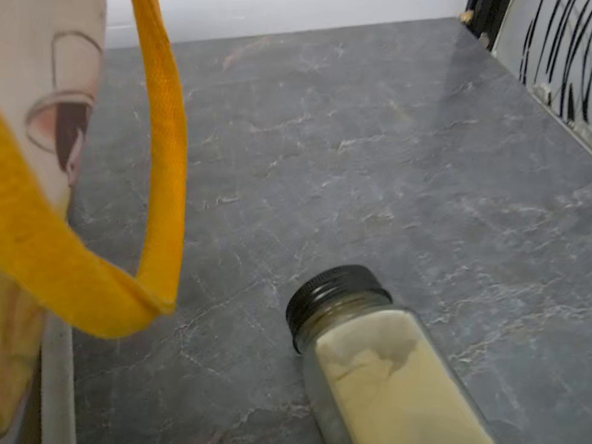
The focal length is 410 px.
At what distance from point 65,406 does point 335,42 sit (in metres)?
0.357

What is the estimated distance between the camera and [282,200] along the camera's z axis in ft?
0.825

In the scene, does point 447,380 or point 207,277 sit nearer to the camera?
point 447,380

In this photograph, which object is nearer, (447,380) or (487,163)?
(447,380)

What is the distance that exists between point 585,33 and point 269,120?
0.896ft

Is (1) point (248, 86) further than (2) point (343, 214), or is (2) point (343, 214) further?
(1) point (248, 86)

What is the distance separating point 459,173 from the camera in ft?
0.892

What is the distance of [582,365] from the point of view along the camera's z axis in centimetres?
18.5

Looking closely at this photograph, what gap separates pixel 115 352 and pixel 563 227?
24.5cm

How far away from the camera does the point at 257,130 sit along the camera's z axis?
300 millimetres

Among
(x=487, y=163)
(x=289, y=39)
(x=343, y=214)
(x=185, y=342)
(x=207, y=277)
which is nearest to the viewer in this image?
(x=185, y=342)

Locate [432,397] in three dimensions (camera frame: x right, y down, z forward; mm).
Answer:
(42, 52, 131)

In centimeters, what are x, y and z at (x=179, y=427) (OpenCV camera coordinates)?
(-4.8, 7.9, 15.8)

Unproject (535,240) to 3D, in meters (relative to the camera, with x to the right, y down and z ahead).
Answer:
(0.127, 0.010, 0.234)

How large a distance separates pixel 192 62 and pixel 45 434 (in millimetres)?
312

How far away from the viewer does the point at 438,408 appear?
0.420 ft

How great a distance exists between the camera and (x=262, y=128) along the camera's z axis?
0.304 meters

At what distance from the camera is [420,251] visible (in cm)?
22.6

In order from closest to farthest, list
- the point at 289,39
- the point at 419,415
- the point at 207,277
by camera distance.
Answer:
the point at 419,415 → the point at 207,277 → the point at 289,39

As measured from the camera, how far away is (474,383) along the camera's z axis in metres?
0.178

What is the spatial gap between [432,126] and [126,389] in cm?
25.6

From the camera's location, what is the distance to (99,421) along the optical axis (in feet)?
0.517

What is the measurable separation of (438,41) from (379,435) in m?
0.364
